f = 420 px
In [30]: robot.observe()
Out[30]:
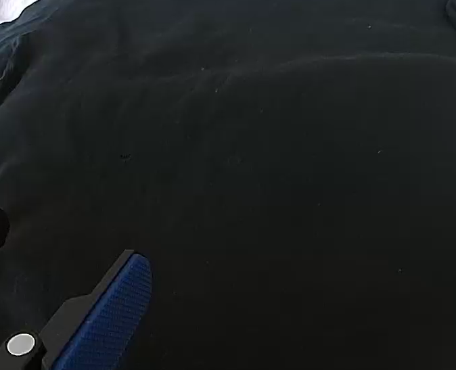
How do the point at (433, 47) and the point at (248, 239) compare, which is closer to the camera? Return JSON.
{"estimate": "point at (248, 239)"}

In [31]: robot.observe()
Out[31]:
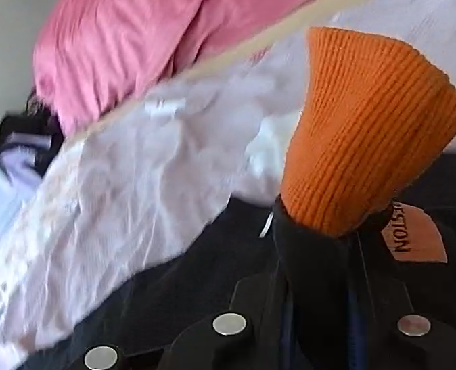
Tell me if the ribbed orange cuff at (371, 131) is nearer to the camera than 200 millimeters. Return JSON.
{"estimate": true}

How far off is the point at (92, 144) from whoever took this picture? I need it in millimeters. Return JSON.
{"estimate_mm": 708}

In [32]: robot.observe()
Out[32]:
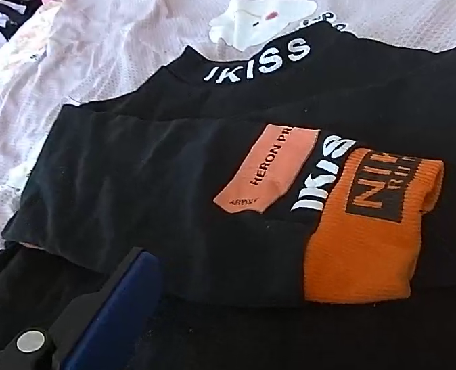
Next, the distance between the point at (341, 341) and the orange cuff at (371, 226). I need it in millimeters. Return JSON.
{"estimate_mm": 57}

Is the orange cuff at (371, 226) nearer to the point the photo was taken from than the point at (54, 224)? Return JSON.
{"estimate": true}

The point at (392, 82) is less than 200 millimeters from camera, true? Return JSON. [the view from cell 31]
{"estimate": true}

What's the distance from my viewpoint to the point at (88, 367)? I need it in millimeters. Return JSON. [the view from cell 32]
{"estimate_mm": 80}

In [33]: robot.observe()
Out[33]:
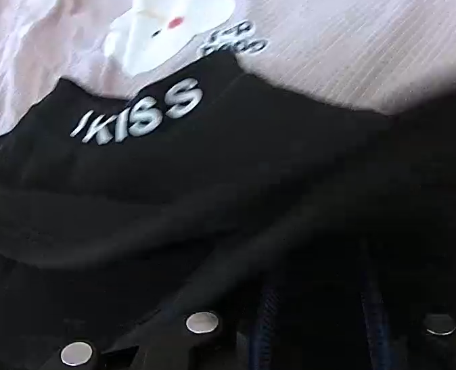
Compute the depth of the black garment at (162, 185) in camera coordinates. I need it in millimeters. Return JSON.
{"estimate_mm": 203}

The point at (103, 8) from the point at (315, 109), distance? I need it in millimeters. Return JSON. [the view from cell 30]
{"estimate_mm": 260}

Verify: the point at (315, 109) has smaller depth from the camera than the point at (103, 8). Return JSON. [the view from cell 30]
{"estimate": true}

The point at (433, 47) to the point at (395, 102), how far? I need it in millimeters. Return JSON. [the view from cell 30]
{"estimate_mm": 73}

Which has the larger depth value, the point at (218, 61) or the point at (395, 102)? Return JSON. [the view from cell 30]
{"estimate": "point at (218, 61)"}

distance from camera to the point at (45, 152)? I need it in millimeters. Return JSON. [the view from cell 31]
{"estimate_mm": 1820}

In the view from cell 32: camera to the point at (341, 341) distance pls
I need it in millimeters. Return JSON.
{"estimate_mm": 165}

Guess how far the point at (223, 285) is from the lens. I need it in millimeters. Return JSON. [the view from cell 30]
{"estimate_mm": 168}

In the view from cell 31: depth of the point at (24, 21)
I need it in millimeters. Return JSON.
{"estimate_mm": 2462}

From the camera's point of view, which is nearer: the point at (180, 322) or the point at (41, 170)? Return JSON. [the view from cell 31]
{"estimate": "point at (180, 322)"}

